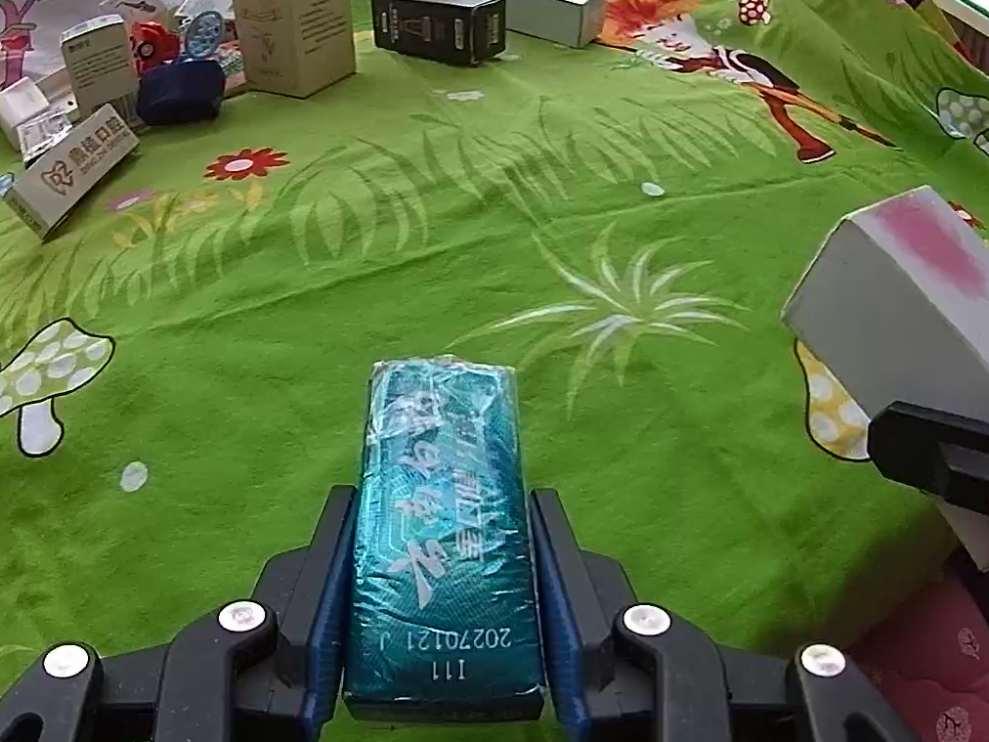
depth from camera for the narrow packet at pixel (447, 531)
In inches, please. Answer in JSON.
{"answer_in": 3.8}
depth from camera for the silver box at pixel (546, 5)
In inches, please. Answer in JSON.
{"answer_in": 14.6}
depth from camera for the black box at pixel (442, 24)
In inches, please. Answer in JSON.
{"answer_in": 13.2}
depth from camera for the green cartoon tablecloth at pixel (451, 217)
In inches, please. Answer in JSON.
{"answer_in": 9.2}
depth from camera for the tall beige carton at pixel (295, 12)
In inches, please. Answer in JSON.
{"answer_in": 11.3}
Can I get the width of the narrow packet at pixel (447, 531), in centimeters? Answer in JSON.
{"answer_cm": 3.0}
